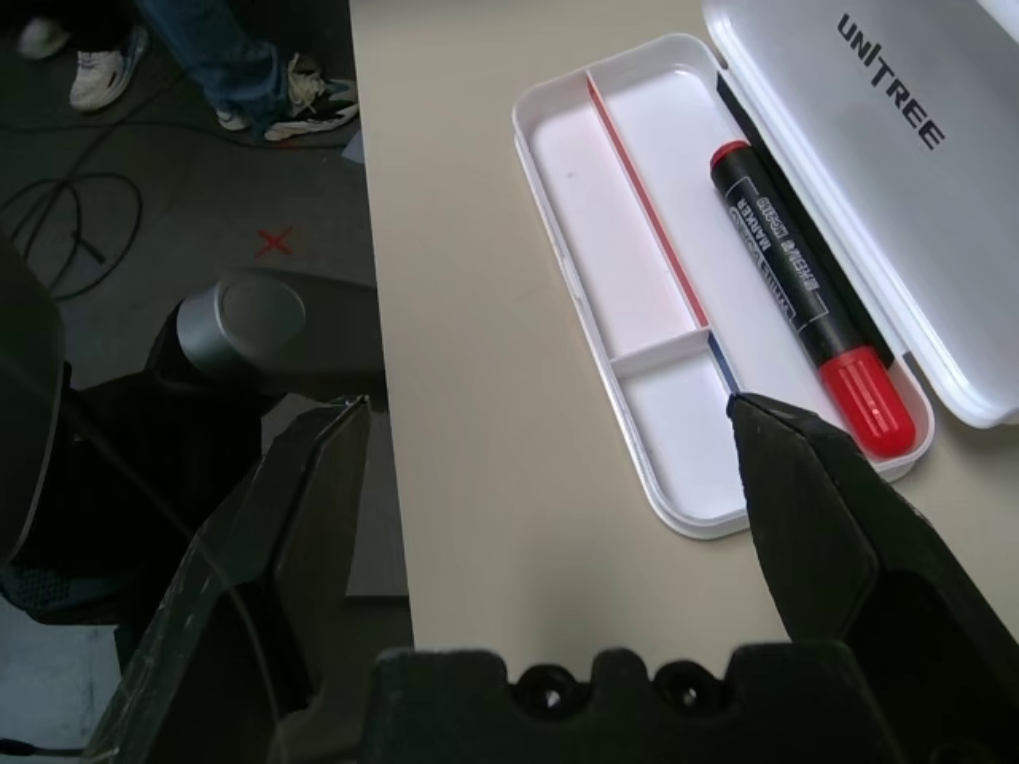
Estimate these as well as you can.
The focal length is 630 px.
the black marker located at [790, 265] major axis length (mm):
123
Distance (the black marker located at [790, 265], the low white divider located at [663, 349]) (mm):
50
